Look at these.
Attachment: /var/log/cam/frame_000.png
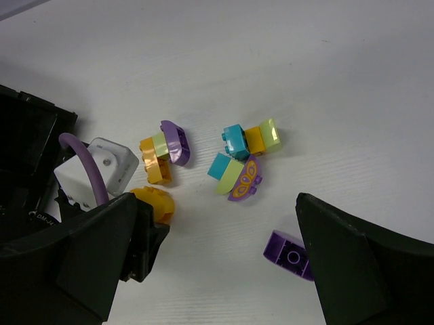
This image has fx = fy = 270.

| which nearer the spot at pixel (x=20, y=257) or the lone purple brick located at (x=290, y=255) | The spot at pixel (x=20, y=257). |
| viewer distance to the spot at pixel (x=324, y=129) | 33.8 cm. |
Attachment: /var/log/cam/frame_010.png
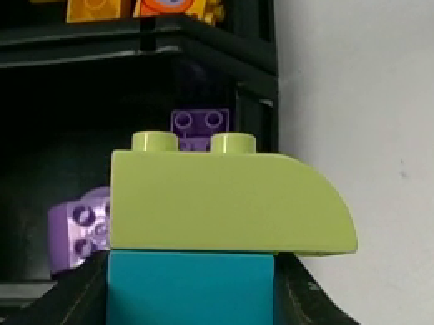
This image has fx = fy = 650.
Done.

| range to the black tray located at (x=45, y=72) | 30.9 cm. |
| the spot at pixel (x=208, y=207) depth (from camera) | 12.2 cm. |
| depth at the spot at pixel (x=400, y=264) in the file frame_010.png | 31.8 cm. |
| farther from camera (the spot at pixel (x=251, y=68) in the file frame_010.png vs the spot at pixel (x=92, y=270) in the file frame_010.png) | The spot at pixel (x=251, y=68) in the file frame_010.png. |
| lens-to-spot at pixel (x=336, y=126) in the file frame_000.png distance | 33.5 cm. |
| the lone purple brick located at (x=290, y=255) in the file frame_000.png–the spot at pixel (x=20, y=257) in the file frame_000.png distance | 27.6 cm. |
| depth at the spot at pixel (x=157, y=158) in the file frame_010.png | 12.3 cm. |
